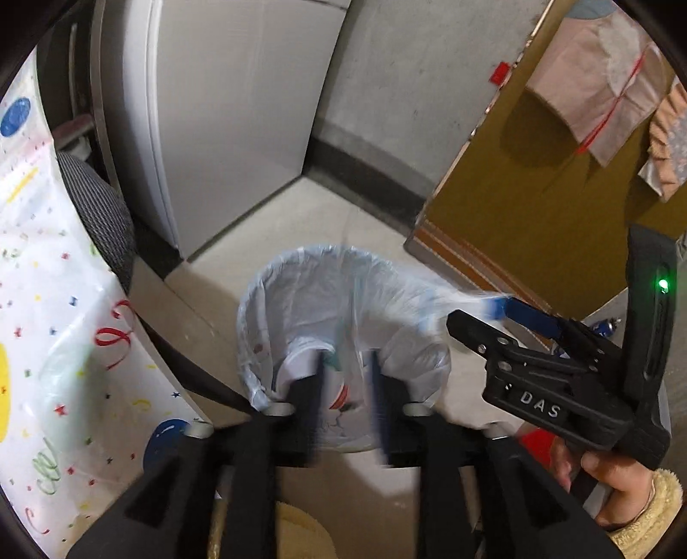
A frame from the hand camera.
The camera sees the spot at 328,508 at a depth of 0.40 meters.
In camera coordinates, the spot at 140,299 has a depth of 0.50 meters.
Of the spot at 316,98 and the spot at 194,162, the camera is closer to the spot at 194,162.
